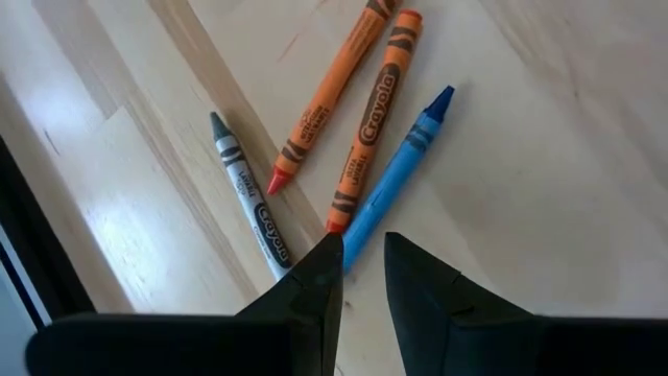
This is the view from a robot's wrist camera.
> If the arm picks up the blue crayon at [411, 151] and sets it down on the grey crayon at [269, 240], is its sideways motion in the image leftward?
Yes.
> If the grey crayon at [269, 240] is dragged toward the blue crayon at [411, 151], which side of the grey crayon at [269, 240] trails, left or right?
Left.
